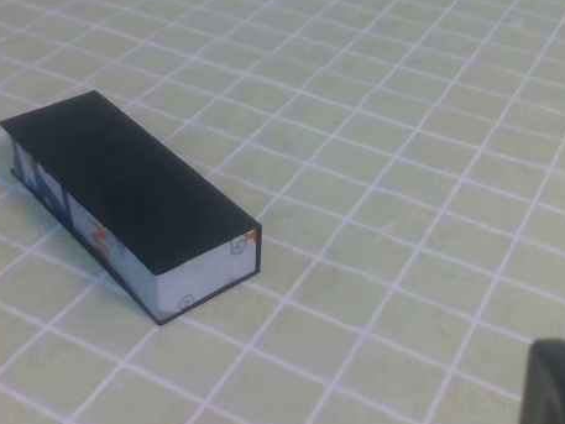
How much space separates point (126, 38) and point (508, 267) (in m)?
0.38

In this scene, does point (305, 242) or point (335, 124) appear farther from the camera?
point (335, 124)

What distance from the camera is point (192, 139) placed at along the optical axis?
527 millimetres

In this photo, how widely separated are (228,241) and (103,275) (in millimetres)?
80

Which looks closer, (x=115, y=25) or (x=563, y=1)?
(x=115, y=25)

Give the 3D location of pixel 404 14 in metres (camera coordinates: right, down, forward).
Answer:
(0.111, -0.179, 0.693)

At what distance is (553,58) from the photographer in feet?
2.08

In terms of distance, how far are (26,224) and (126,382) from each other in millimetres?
138

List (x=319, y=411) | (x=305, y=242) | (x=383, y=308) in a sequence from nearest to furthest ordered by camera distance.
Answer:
(x=319, y=411)
(x=383, y=308)
(x=305, y=242)

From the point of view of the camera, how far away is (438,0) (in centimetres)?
71.9

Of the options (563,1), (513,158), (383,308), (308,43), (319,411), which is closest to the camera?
(319,411)

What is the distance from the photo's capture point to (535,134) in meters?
0.54

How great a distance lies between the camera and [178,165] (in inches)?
16.99

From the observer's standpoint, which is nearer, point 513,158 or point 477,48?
point 513,158

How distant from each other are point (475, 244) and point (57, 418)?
25.4 cm

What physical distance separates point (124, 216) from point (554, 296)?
23.9 centimetres

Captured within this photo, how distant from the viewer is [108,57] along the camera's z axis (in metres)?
0.61

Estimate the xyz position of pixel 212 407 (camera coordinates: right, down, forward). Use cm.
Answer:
(-3.3, 9.2, 35.1)

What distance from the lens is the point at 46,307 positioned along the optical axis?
39.8cm

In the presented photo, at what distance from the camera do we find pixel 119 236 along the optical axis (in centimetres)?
38.4

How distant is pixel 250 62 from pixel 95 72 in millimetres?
121

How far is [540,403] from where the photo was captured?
109 mm

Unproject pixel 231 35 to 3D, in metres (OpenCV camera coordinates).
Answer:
(-0.043, -0.150, 0.652)
